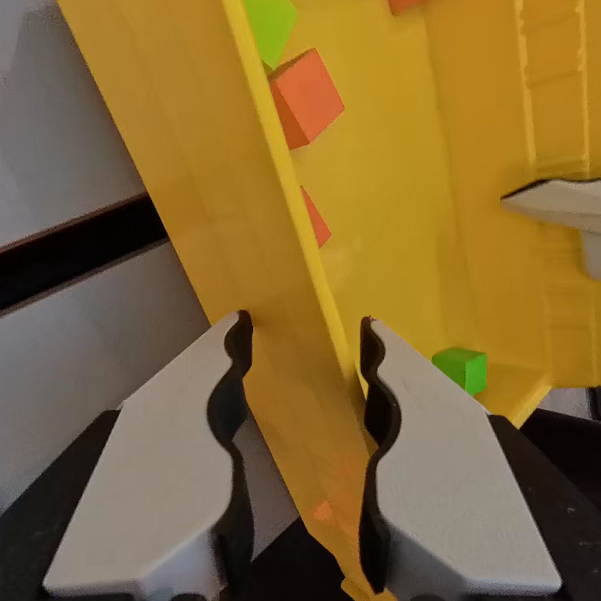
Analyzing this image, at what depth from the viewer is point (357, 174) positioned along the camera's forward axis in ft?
0.823

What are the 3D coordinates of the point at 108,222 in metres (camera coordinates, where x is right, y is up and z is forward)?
(-0.078, 0.029, 0.199)

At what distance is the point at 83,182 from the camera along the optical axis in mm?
185

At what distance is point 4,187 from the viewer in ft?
0.558

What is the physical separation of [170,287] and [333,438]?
3.94 inches

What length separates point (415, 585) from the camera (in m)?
0.064

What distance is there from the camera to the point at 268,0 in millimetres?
195

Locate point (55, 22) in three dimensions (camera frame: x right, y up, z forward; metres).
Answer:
(-0.086, 0.095, 0.182)

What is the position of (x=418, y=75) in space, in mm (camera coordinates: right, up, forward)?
(66, 120, 275)

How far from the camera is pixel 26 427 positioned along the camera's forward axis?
0.168 m

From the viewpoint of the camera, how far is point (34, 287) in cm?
18.3

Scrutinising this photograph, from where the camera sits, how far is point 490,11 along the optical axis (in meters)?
0.249

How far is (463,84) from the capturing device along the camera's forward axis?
0.273 m
